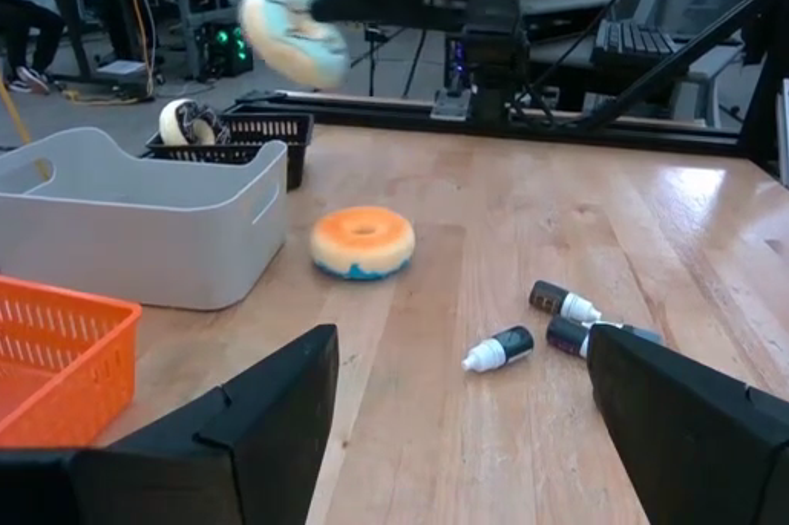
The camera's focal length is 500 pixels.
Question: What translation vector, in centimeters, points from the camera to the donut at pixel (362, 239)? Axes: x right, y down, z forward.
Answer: (-4.1, -1.1, 37.5)

